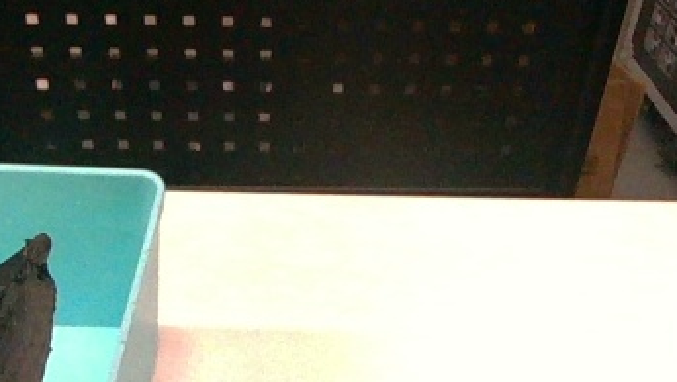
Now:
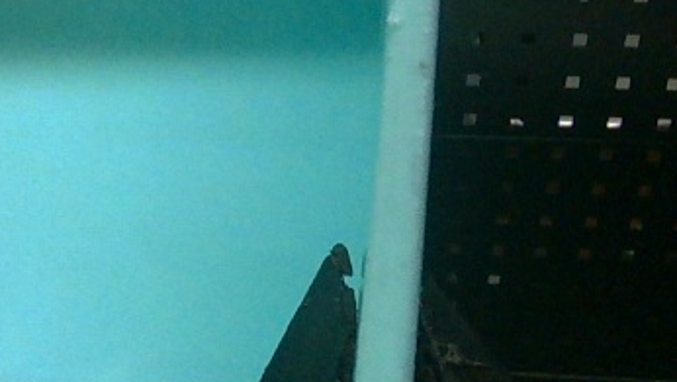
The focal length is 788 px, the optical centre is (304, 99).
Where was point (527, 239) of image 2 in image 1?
[364, 46]
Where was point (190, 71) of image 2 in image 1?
out of view
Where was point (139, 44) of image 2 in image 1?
out of view
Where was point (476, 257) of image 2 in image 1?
[321, 66]
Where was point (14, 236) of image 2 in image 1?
out of view
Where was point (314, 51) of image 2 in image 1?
out of view
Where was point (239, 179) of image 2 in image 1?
out of view
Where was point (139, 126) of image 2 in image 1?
out of view
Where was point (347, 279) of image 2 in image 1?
on the gripper
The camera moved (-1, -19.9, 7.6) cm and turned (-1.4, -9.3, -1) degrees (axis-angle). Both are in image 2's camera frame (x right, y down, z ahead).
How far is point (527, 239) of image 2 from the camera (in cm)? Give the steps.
Match in image 1: (364, 46)
Lens distortion: small
With the camera's turn undone = (364, 46) rotated by (1.4, 9.3, 1) degrees = (497, 27)
Parallax in y = 27 - 239 = -212 px
Pixels from centre = 27 - 99 = -72 px
Depth = (focal length * move down - pixels from centre * move ahead) / parallax = (788 * (-19.9) - (-72) * 7.6) / (-212) = (-15681.2 - (-547.2)) / (-212) = -15134 / (-212) = 71.4 cm
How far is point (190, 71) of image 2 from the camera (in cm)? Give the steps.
Match in image 1: out of view, so can't triangulate
Depth by eye: about 17.0 cm
